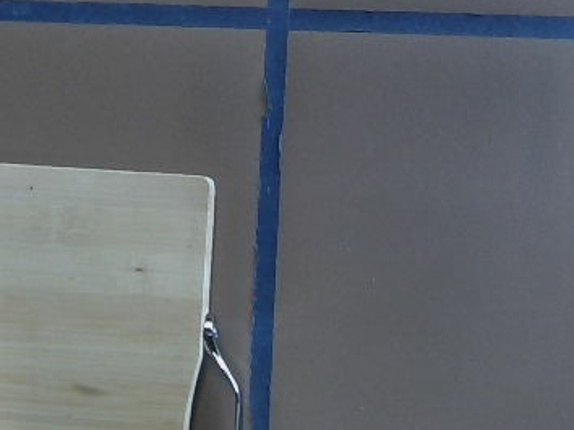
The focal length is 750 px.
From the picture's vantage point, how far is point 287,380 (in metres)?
0.348

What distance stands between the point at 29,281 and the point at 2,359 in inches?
1.48

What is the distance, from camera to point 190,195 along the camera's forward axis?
338 millimetres

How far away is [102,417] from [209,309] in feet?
0.223

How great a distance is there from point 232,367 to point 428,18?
0.185 metres

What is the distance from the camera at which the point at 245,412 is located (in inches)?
13.70

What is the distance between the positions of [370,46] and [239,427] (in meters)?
0.187

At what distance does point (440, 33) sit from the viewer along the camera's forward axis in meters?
0.345

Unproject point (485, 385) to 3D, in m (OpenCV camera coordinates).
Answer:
(0.091, 0.078, 0.344)

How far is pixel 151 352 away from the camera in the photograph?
33.8cm

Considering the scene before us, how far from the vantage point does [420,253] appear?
34.5cm

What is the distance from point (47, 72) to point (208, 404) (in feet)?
0.567

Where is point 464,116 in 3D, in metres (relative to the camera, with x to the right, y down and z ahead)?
(0.082, -0.046, 0.345)

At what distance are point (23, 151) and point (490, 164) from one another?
0.715 feet

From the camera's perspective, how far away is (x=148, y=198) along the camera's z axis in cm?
33.9

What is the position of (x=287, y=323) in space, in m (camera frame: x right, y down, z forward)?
(0.000, 0.050, 0.348)

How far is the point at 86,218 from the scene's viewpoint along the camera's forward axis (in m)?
0.339

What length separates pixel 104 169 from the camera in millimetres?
350
